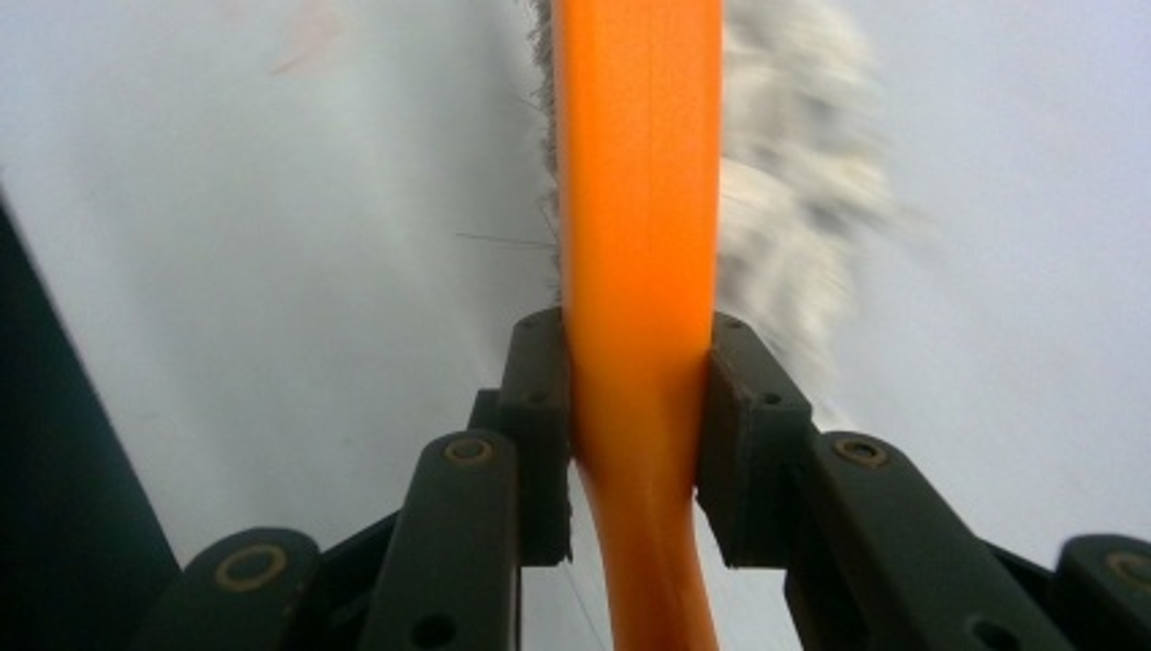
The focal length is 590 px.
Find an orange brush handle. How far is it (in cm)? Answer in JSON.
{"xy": [636, 47], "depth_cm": 7.8}
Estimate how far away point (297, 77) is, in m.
0.184
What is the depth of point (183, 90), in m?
0.183
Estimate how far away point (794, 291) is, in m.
0.189
